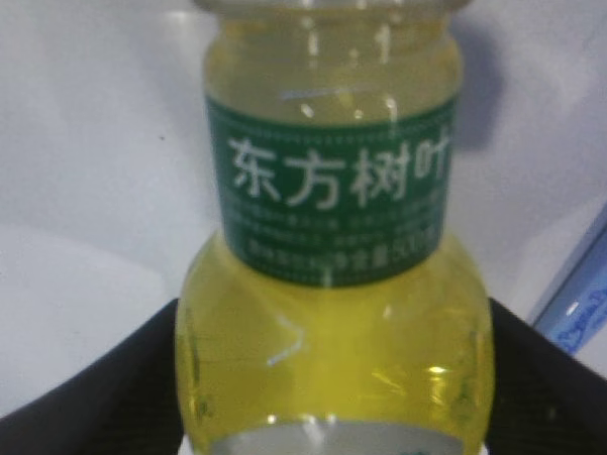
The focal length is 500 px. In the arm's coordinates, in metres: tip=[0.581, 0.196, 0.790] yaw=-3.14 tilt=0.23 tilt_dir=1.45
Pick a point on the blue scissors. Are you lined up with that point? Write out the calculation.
Blue scissors: at (605, 278)
Where the gripper would land: (335, 260)
Error right in the image ≈ 0.073 m
Error up in the image ≈ 0.002 m
Image right, in the arm's axes = (cos(yaw), sin(yaw)) = (cos(-3.14), sin(-3.14)) = (-1.000, -0.002)
Image up, in the arm's axes = (-sin(yaw), cos(yaw)) = (0.002, -1.000)
Move = error right * image right + error up * image up = 0.073 * (-1.000, -0.002) + 0.002 * (0.002, -1.000) = (-0.073, -0.002) m
Target = tip + move = (0.581, 0.196) + (-0.073, -0.002) = (0.508, 0.194) m
Length of the move = sqrt((-0.073)^2 + (-0.002)^2) = 0.073 m
Lined up (within 0.02 m)? 0.073 >= 0.02, so no
